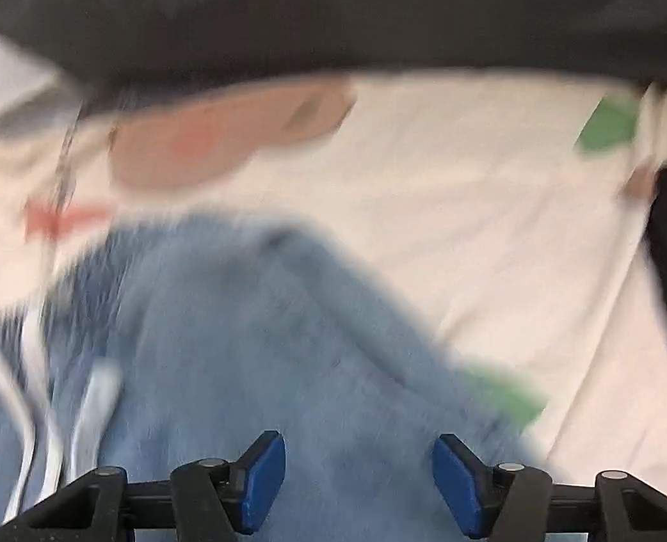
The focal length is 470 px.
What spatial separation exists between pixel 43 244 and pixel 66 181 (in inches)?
2.46

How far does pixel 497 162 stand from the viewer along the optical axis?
0.238 metres

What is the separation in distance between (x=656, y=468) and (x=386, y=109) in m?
0.240

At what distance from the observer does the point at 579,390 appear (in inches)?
6.58

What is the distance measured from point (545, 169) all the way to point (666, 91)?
0.353 ft

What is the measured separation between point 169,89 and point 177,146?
0.330ft

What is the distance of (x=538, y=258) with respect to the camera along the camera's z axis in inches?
7.98

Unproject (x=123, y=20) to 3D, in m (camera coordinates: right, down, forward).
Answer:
(-0.170, -0.206, 0.316)

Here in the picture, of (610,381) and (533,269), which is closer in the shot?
(610,381)

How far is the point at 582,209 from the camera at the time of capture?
0.687 feet

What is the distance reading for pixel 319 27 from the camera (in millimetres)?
289

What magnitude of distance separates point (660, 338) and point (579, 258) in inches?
2.07

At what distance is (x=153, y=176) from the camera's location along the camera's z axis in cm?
30.1

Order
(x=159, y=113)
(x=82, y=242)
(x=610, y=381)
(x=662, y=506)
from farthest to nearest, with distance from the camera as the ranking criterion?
(x=159, y=113), (x=82, y=242), (x=610, y=381), (x=662, y=506)

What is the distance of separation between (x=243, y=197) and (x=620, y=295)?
205mm

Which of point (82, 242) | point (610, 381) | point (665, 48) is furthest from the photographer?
point (82, 242)

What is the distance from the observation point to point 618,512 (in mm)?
62

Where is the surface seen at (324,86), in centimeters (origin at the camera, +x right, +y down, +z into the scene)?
(-0.7, -12.4, 30.2)

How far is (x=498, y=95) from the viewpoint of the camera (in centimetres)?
26.5

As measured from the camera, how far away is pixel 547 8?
225 millimetres

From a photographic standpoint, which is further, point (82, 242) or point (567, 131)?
point (82, 242)

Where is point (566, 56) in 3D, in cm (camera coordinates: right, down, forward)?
(14.0, -13.8, 24.7)

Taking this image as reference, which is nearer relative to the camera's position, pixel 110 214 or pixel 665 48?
pixel 665 48
